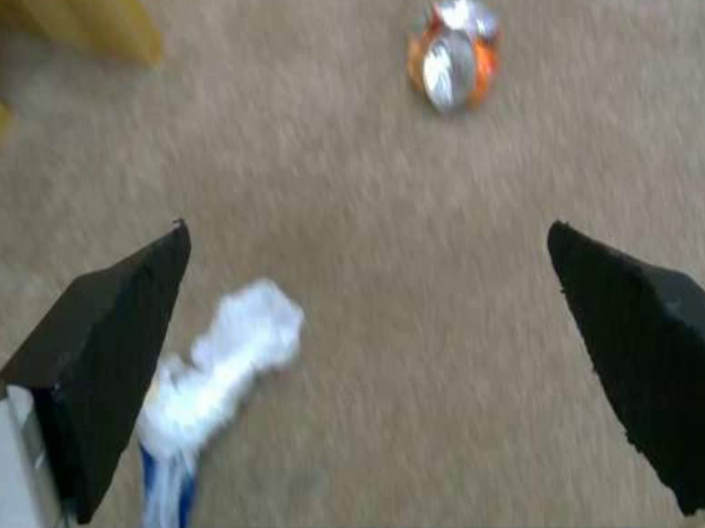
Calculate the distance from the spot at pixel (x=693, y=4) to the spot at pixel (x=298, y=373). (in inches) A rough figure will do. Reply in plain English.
Straight-line distance, the spot at pixel (x=693, y=4) to the spot at pixel (x=298, y=373): 17 inches.

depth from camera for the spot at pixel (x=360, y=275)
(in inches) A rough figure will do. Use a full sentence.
Relative to the camera, the spot at pixel (x=360, y=275) sits at a depth of 15 inches.

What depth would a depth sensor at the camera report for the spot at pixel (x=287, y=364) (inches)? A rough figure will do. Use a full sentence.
The distance between the lens and the spot at pixel (x=287, y=364) is 14 inches.

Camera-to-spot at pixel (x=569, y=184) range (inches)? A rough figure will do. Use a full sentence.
The depth of the spot at pixel (x=569, y=184) is 15 inches.

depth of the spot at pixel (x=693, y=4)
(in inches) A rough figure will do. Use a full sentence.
Measured from the camera, the spot at pixel (x=693, y=4) is 16 inches away.

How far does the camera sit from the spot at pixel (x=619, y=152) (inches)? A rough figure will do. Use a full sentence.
In this image, the depth of the spot at pixel (x=619, y=152) is roughly 15 inches.

